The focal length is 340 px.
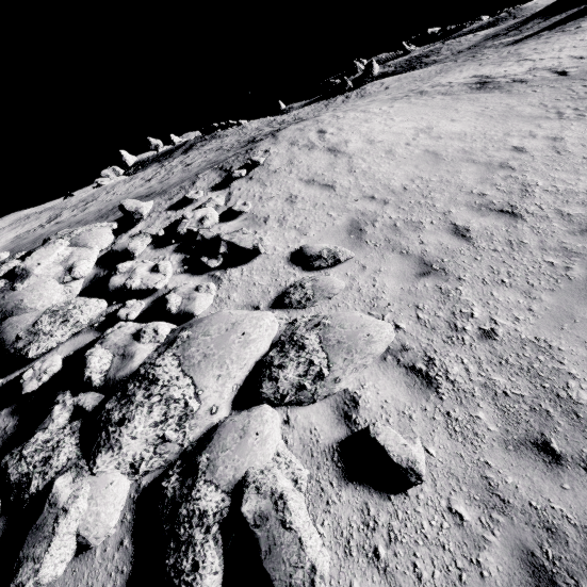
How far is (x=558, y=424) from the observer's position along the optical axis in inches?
142

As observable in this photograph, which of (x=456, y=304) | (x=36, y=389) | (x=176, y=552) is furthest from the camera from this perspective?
(x=36, y=389)

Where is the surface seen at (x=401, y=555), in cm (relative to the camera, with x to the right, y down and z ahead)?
(98, 238, 318)

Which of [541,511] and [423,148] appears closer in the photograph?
[541,511]

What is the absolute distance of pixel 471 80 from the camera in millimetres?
19201

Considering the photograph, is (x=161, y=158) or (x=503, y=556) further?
(x=161, y=158)

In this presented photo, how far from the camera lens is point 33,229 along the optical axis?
2058 cm

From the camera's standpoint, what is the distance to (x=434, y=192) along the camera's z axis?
24.9 ft

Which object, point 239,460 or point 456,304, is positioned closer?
point 239,460

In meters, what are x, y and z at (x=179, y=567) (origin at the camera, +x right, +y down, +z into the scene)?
(-1.08, 2.58, 3.33)

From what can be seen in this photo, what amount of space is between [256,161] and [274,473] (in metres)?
9.21

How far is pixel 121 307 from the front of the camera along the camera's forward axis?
652cm

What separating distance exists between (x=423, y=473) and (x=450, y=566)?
28.5 inches

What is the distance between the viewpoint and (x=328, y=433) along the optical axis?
4.12m

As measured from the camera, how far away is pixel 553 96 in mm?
11608

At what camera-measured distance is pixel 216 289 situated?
6.61m

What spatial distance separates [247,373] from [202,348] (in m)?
0.77

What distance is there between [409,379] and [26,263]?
8.30 m

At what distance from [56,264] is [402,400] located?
780 centimetres

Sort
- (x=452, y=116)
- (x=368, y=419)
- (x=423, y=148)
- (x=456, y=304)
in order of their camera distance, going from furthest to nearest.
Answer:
(x=452, y=116), (x=423, y=148), (x=456, y=304), (x=368, y=419)

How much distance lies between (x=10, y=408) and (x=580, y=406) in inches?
312

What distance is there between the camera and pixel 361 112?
618 inches

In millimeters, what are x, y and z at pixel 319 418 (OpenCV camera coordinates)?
(319, 1538, 4281)
